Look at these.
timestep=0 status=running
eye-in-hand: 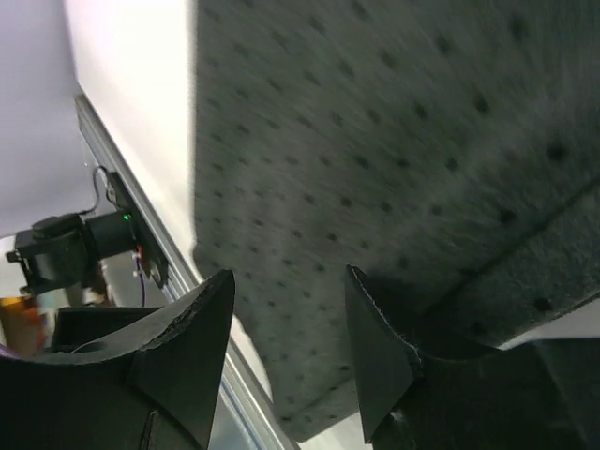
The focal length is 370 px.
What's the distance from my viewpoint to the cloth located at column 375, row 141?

~133 mm

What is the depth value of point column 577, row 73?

~85 mm

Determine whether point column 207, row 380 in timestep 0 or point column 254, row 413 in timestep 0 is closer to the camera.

point column 207, row 380 in timestep 0

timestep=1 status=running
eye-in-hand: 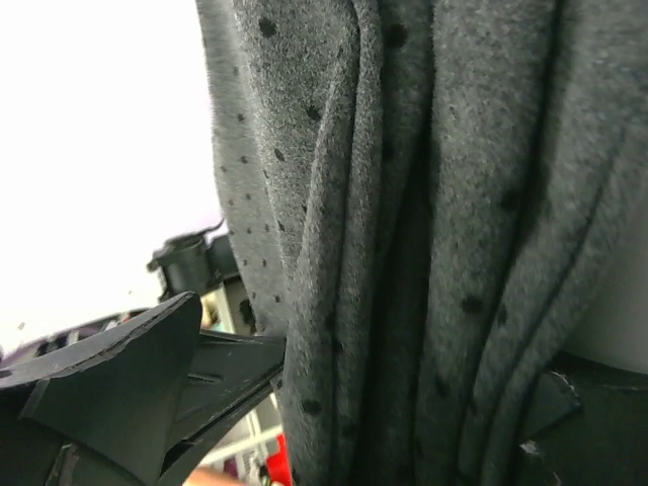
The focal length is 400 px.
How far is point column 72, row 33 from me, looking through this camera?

~584 mm

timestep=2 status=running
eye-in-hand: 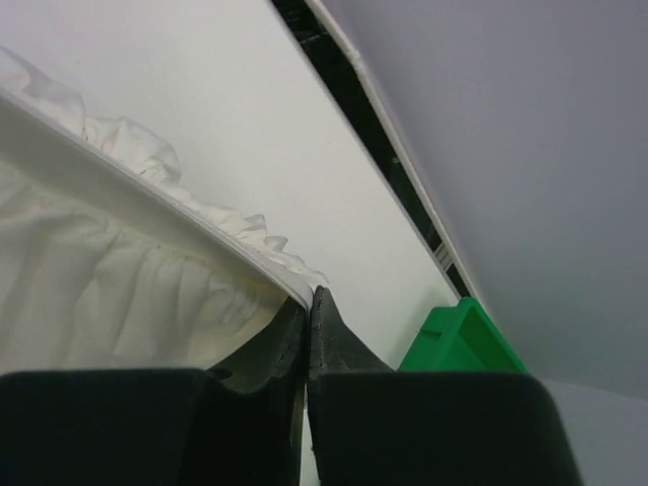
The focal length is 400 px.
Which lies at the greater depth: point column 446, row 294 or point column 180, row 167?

point column 446, row 294

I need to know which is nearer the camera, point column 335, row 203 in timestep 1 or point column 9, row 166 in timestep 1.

point column 335, row 203 in timestep 1

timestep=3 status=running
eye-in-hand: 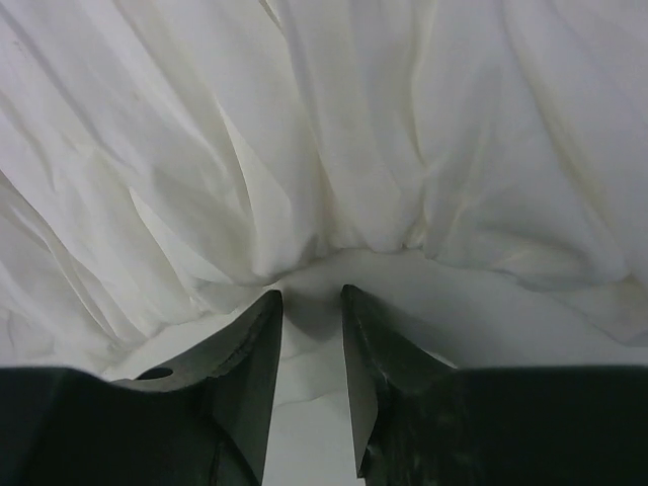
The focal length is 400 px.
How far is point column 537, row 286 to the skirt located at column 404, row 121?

~69 mm

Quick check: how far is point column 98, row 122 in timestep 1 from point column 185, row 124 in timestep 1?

~144 mm

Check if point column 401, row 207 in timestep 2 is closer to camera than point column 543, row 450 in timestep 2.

no

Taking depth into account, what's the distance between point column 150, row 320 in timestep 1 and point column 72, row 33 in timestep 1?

~665 mm

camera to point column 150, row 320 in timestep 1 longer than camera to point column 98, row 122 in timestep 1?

no

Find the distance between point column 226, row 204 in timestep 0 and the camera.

~226 mm

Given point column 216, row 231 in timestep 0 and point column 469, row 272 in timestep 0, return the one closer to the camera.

point column 469, row 272 in timestep 0

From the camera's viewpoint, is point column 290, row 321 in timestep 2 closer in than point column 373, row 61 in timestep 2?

yes

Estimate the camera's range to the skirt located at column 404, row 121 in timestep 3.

~124 mm

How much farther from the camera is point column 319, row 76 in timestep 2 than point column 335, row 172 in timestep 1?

399 mm

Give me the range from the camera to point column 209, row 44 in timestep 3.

~131 mm

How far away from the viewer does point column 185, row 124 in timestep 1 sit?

~734 mm

